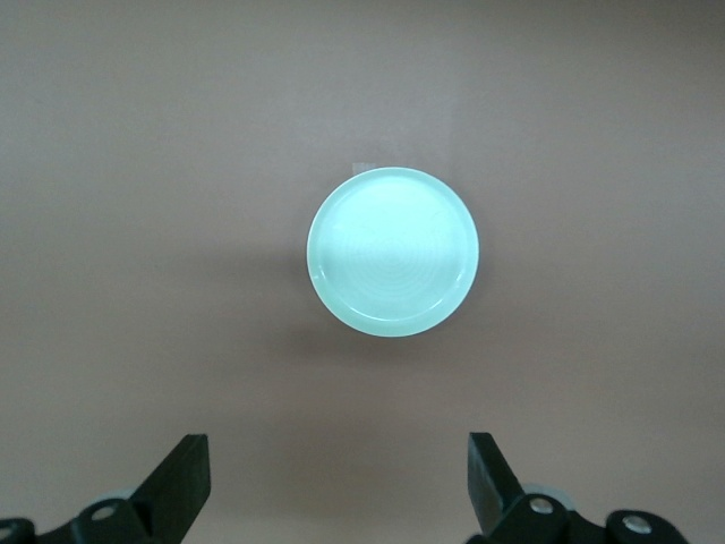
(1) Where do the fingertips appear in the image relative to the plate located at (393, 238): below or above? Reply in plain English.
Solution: In the image, the fingertips are below the plate located at (393, 238).
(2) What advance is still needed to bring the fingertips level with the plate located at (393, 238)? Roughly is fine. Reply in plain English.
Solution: It's 0.33 m.
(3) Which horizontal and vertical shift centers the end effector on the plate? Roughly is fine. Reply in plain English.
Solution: Slide 0.04 m to the right and 0.08 m up.
